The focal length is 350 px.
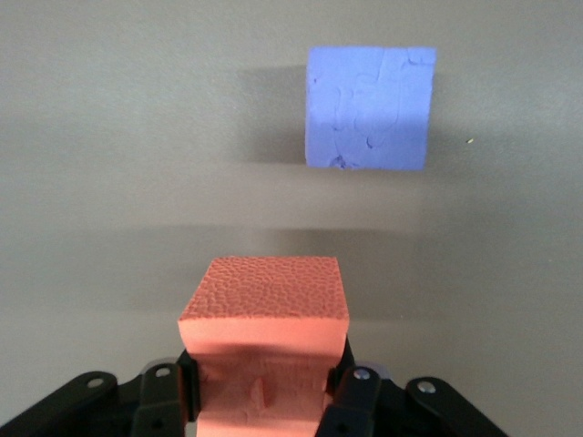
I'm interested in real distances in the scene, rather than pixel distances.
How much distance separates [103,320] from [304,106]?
224 millimetres

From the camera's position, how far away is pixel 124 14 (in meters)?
0.218

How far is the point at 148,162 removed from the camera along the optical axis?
24.3 cm

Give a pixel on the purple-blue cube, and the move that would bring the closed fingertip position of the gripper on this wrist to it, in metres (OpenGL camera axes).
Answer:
[370,110], offset (0.048, 0.118, -0.012)

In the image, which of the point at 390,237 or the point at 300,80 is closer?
the point at 300,80

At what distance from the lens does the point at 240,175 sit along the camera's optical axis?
24.4 centimetres

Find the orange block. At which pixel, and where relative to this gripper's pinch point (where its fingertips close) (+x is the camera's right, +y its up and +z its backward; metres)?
(265, 306), offset (0.000, 0.033, 0.040)

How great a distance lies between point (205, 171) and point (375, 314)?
0.542 ft

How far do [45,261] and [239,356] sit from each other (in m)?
0.220

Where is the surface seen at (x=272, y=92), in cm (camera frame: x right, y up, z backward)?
(-1.4, 8.4, -22.9)

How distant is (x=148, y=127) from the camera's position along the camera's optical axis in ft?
0.775

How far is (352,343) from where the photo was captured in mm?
278

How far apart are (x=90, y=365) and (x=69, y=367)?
0.059 ft

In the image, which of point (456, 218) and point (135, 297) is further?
point (135, 297)

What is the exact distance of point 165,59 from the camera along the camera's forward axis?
22.4cm

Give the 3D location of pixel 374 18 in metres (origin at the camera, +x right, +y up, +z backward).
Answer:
(0.050, 0.126, -0.216)

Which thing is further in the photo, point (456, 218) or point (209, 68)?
point (456, 218)

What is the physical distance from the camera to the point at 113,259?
0.860 ft

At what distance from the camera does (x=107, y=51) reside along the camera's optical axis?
223 mm
